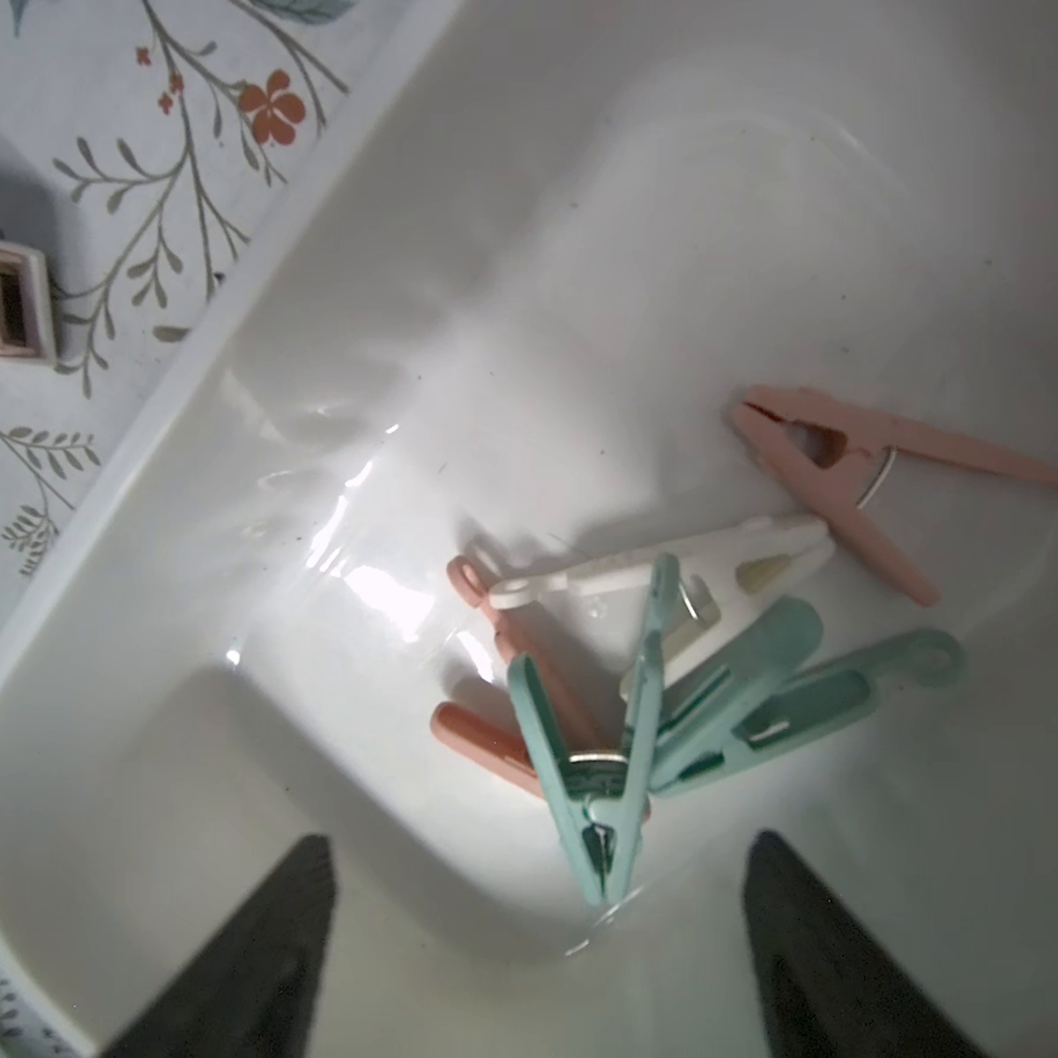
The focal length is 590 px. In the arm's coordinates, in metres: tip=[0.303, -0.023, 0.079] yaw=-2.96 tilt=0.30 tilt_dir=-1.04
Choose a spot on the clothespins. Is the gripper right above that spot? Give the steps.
Clothespins: at (644, 698)
Going straight down, the gripper lands at: (555, 733)
Offset right in the picture ~ 0.020 m
Offset up in the picture ~ 0.009 m
Picture right, in the arm's axes = (cos(yaw), sin(yaw)) = (cos(-2.96), sin(-2.96)) = (-0.984, -0.181)
Picture up, in the arm's axes = (-sin(yaw), cos(yaw)) = (0.181, -0.984)
Move = offset right * picture right + offset up * picture up = 0.020 * (-0.984, -0.181) + 0.009 * (0.181, -0.984) = (-0.018, -0.012) m
New position = tip + move = (0.303, -0.023) + (-0.018, -0.012) = (0.285, -0.035) m
Distance to move = sqrt((-0.018)**2 + (-0.012)**2) = 0.022 m
Lined up (within 0.02 m)? 0.022 >= 0.02, so no
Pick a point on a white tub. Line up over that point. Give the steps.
White tub: at (607, 228)
Going straight down, the gripper lands at: (555, 733)
Offset right in the picture ~ 0.010 m
Offset up in the picture ~ 0.104 m
Picture right, in the arm's axes = (cos(yaw), sin(yaw)) = (cos(-2.96), sin(-2.96)) = (-0.984, -0.181)
Picture up, in the arm's axes = (-sin(yaw), cos(yaw)) = (0.181, -0.984)
Move = offset right * picture right + offset up * picture up = 0.010 * (-0.984, -0.181) + 0.104 * (0.181, -0.984) = (0.009, -0.104) m
New position = tip + move = (0.303, -0.023) + (0.009, -0.104) = (0.312, -0.127) m
Distance to move = sqrt(0.009**2 + (-0.104)**2) = 0.104 m
Already lined up (within 0.02 m)? 0.104 >= 0.02, so no
